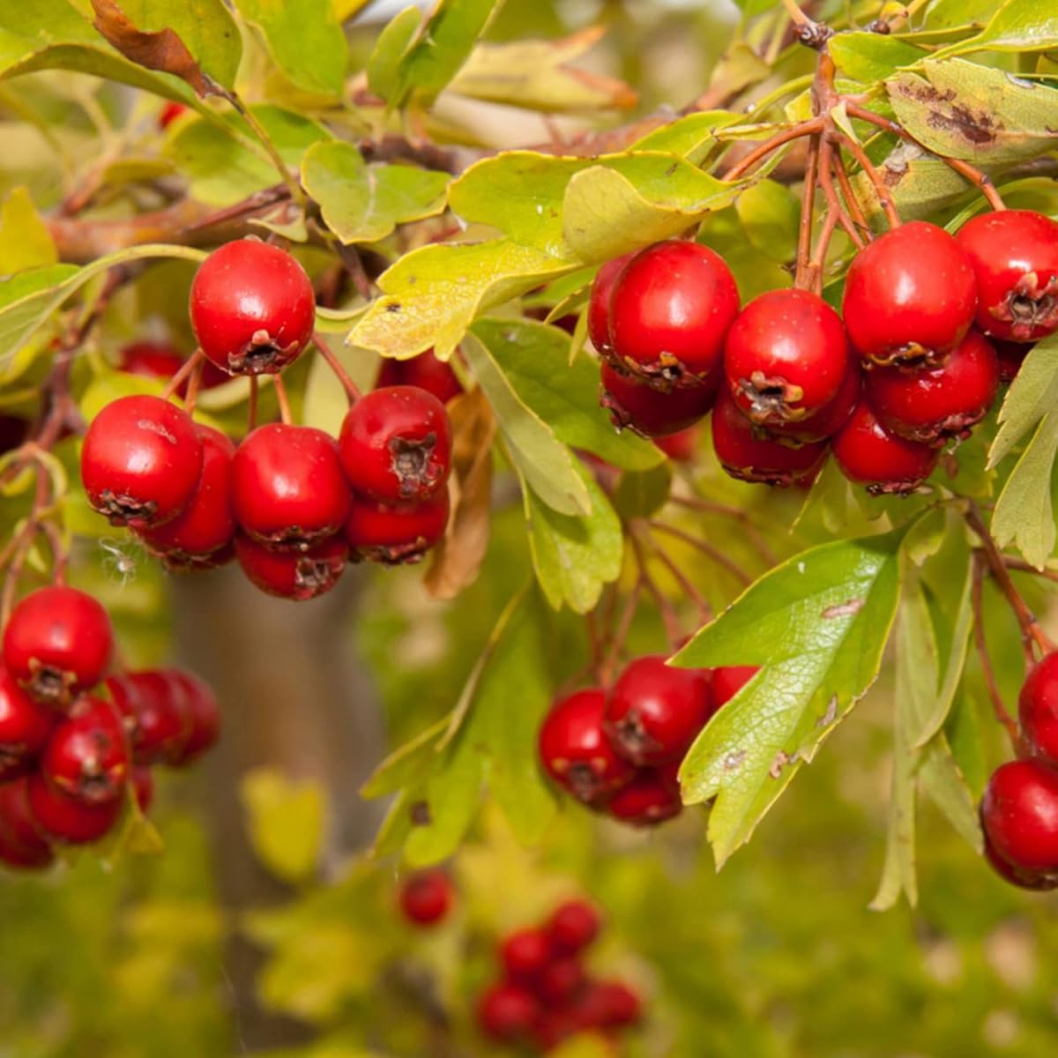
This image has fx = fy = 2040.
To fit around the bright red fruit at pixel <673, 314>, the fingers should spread 11 mm.
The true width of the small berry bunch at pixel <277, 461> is 28 mm.
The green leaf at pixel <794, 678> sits 168 mm from the camera.
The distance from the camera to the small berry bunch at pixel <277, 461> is 167 mm.
